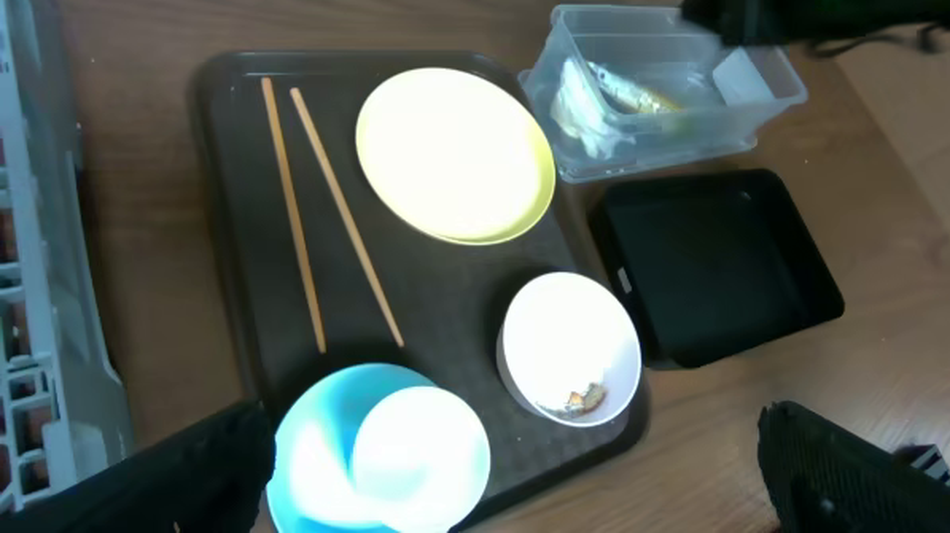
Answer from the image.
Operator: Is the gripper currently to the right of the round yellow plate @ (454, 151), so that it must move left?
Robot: yes
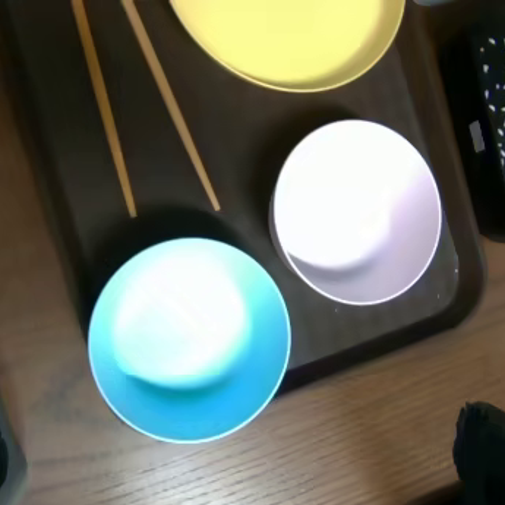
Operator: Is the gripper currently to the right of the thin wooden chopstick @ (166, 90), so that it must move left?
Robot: yes
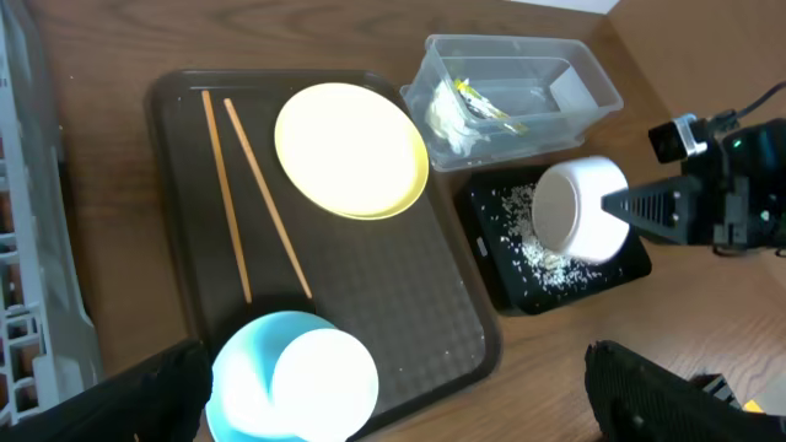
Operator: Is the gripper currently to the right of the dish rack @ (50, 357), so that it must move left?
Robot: yes
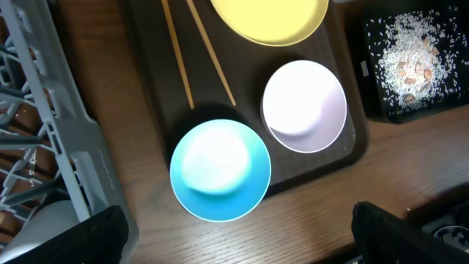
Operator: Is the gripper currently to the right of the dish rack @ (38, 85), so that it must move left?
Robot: yes
